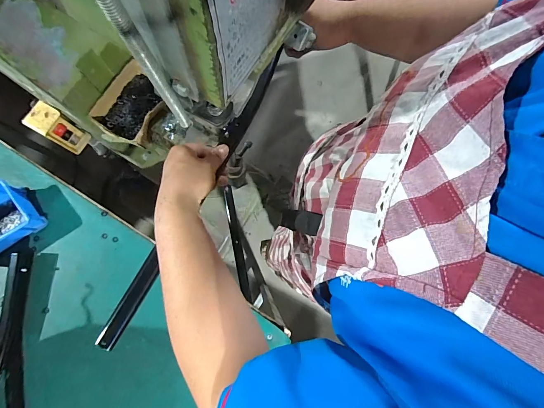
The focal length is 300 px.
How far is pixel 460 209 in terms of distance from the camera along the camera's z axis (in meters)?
0.170

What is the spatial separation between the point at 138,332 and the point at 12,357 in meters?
0.246

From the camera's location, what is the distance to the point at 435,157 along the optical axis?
0.644 feet

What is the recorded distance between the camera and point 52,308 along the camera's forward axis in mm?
549

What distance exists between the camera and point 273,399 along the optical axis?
207 millimetres

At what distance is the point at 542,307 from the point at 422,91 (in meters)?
0.165

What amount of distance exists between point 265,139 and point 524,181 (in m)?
1.358

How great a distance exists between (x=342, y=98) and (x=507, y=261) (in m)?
1.481

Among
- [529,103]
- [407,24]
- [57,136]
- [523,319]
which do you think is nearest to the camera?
[523,319]

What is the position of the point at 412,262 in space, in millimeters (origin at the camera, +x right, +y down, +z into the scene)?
(84, 35, 181)

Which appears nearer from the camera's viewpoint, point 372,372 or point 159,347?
point 372,372

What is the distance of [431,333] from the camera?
0.535 ft

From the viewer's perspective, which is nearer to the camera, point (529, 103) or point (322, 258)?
point (529, 103)

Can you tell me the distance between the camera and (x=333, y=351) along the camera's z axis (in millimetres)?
233

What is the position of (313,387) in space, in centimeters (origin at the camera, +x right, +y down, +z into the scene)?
(2.7, 12.1, 20.0)

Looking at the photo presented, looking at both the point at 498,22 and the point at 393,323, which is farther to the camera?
the point at 498,22

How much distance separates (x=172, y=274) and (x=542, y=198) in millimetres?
280

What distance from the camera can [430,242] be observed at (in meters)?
0.175

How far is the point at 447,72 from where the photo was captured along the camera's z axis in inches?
8.68

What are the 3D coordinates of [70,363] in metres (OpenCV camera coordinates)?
(-0.354, 0.280, 0.531)

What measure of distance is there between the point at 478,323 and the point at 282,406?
0.132 meters

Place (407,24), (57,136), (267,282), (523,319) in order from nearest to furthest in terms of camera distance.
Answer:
(523,319) → (407,24) → (57,136) → (267,282)

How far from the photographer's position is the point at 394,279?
0.603 feet
